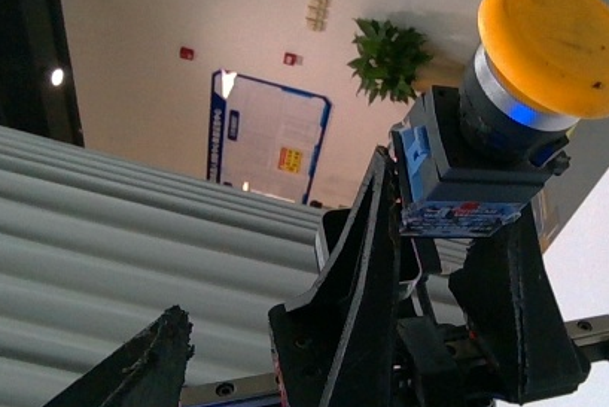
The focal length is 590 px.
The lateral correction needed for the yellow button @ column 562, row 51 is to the right.
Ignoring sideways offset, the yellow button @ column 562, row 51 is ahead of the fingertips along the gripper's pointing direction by 41 millimetres.
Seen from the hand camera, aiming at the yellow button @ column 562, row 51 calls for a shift up.
